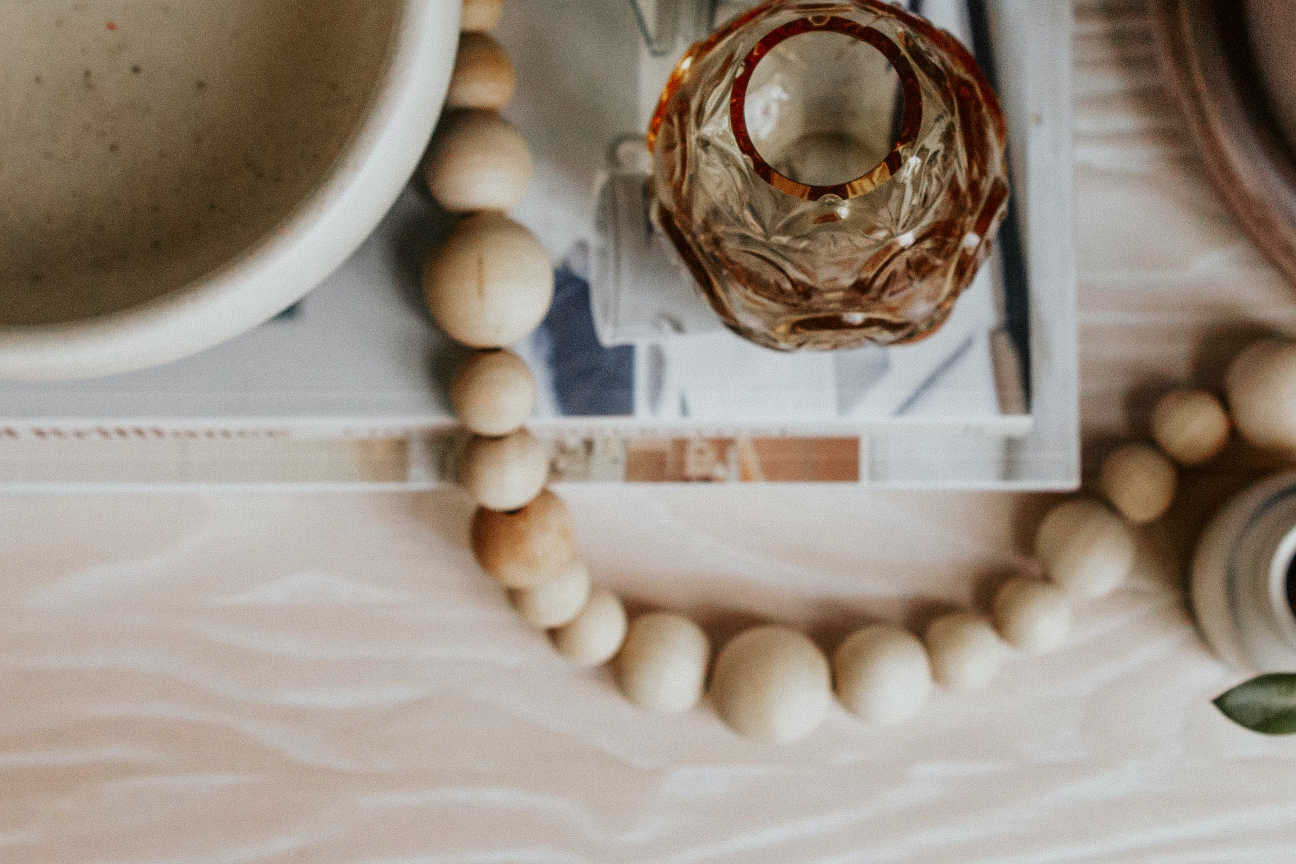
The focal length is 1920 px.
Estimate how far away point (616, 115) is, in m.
0.45
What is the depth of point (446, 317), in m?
0.42
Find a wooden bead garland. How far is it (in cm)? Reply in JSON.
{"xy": [1073, 533], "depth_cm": 46.4}
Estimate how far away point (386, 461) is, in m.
0.46
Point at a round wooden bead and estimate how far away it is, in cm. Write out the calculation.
Location: (489, 282)
Edges: (471, 348), (505, 218)
Size in the image = √((505 - 471)² + (348 - 218)²) = 134 px
Real size ≈ 3.0 cm
Depth = focal length × real size / size in the image = 1920 × 3.0 / 134 = 43.0 cm
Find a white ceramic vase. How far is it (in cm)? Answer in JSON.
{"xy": [1268, 554], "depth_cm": 44.4}
